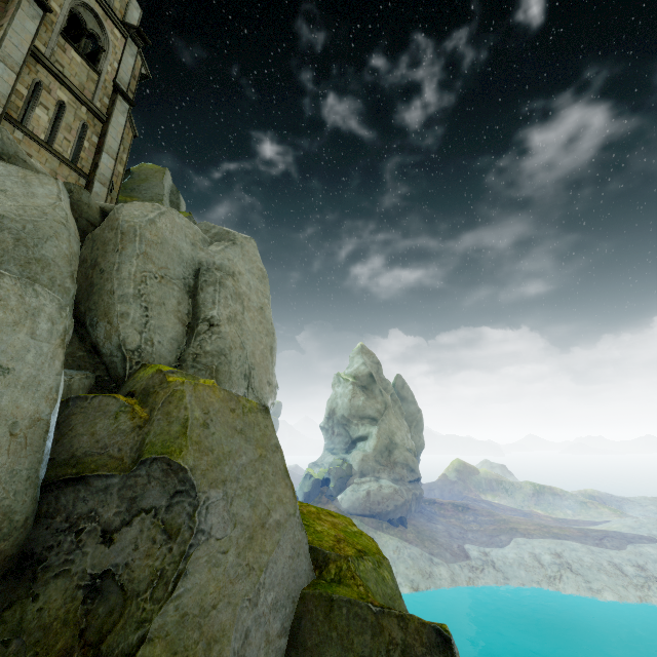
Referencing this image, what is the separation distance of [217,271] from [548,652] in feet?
128

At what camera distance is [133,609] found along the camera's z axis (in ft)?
18.1

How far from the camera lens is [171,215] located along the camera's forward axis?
1238cm

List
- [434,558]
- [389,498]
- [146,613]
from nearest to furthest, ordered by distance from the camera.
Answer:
[146,613] < [434,558] < [389,498]

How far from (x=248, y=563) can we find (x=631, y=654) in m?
39.1

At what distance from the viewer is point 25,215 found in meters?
8.27

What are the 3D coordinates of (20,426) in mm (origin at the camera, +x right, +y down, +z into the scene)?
(-5334, 1695, 5680)

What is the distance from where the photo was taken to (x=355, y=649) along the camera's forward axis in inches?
267

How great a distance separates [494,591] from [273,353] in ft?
125

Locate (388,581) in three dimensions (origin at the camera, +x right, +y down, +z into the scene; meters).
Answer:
(1.68, 7.07, 9.17)

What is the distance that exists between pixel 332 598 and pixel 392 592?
103 inches

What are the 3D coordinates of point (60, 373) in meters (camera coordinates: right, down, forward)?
(-5.32, 0.89, 6.51)

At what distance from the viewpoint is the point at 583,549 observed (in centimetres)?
3831

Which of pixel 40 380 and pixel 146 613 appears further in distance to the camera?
pixel 40 380

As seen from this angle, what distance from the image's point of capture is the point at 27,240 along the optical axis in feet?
26.9

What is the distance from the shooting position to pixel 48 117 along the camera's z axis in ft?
44.6

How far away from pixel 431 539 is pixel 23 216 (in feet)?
159

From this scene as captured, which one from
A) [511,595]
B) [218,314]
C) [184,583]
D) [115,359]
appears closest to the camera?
[184,583]

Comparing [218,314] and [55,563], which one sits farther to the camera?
[218,314]

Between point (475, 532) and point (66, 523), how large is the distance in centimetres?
5149

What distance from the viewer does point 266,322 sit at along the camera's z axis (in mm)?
16156

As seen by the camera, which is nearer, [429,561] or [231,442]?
[231,442]

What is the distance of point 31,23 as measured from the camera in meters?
12.8
